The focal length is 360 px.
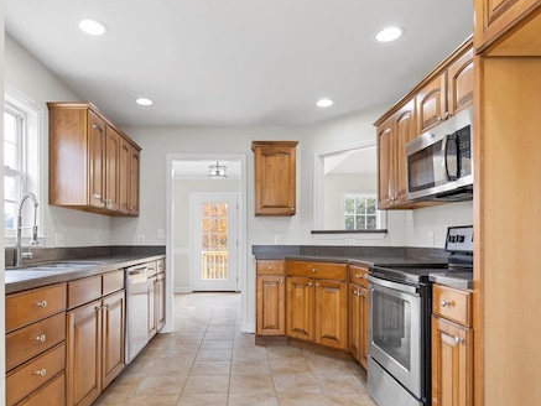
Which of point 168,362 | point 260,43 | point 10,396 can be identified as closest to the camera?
point 10,396

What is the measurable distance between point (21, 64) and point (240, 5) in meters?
1.64

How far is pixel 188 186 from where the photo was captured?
7250 millimetres

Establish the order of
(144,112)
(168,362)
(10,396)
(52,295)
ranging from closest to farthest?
(10,396), (52,295), (168,362), (144,112)

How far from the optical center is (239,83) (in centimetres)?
322

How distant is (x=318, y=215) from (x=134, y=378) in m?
2.59

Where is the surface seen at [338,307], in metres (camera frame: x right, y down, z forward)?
(0.60, 0.95, 3.25)

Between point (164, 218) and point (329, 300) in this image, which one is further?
point (164, 218)

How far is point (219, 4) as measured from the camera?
2123mm

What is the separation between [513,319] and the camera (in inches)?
58.5

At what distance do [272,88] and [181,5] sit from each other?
4.44 feet

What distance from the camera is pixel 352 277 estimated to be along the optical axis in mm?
3115

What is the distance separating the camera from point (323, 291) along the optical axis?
3.39 m

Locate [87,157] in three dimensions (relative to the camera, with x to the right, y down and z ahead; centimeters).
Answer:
(-150, -36, 286)

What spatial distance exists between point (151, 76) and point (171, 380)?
2.49 metres

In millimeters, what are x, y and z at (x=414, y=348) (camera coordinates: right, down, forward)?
(762, 782, 1941)

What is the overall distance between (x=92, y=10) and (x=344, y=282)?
274 centimetres

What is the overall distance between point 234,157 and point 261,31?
2093 mm

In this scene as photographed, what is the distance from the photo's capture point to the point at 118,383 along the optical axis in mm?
2631

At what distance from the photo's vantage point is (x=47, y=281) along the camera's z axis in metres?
1.64

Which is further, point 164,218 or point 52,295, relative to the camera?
point 164,218

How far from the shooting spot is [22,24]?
2214 millimetres
